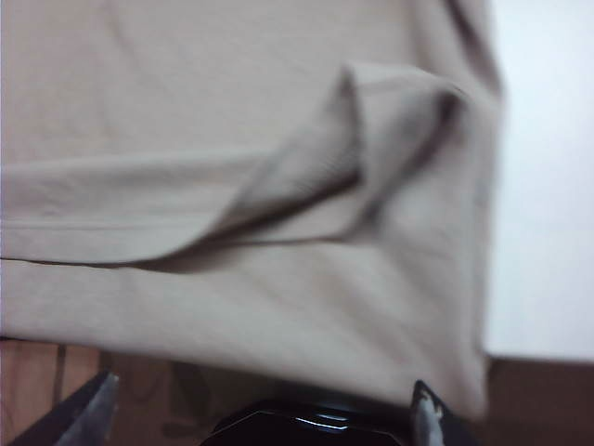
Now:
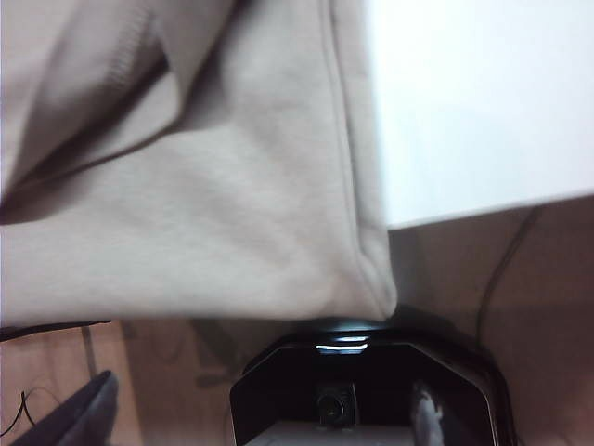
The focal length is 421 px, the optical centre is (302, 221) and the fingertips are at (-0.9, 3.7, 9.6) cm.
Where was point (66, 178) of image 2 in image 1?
[218, 249]
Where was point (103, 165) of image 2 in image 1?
[255, 248]
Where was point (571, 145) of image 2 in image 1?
out of view
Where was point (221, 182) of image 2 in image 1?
[359, 288]
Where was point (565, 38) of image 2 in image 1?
out of view
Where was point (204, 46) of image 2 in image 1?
[380, 188]
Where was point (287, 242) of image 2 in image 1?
[408, 346]
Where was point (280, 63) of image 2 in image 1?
[434, 223]
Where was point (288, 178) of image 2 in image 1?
[418, 300]
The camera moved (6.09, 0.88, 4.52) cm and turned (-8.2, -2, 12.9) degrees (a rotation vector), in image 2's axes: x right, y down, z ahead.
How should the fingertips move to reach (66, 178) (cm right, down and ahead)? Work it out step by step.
In image 1: (218, 249)
Lens distortion: small
With the camera's turn undone = (218, 249) rotated by (8.2, 2, -12.9) degrees = (235, 205)
Parallax in x = 235 - 66 = 169 px
Pixels from centre = 235 - 302 = -67 px
Depth = (focal length * move right - pixels from centre * move ahead) / parallax = (421 * 6.09 - (-67) * 4.52) / 169 = (2563.89 - (-302.84)) / 169 = 2866.73 / 169 = 17.0 cm
Right of the camera = (x - centre x) * depth / focal length = (66 - 302) * 17.0 / 421 = -9.5 cm
Down from the camera = (y - centre y) * depth / focal length = (178 - 221) * 17.0 / 421 = -1.7 cm
Offset = (right, down, depth) - fingertips = (-9.5, -1.7, 17.0) - (-0.9, 3.7, 9.6) = (-8.6, -5.4, 7.4) cm
Between the fingers? no
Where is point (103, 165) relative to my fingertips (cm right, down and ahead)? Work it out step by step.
In image 1: (255, 248)
Lens distortion: small
With the camera's turn undone = (255, 248) rotated by (8.2, 2, -12.9) degrees = (270, 196)
Parallax in x = 270 - 103 = 167 px
Pixels from centre = 270 - 302 = -32 px
Depth = (focal length * move right - pixels from centre * move ahead) / parallax = (421 * 6.09 - (-32) * 4.52) / 167 = (2563.89 - (-144.64)) / 167 = 2708.53 / 167 = 16.2 cm
Right of the camera = (x - centre x) * depth / focal length = (103 - 302) * 16.2 / 421 = -7.7 cm
Down from the camera = (y - centre y) * depth / focal length = (165 - 221) * 16.2 / 421 = -2.2 cm
Offset = (right, down, depth) - fingertips = (-7.7, -2.2, 16.2) - (-0.9, 3.7, 9.6) = (-6.8, -5.9, 6.6) cm
Between the fingers? no
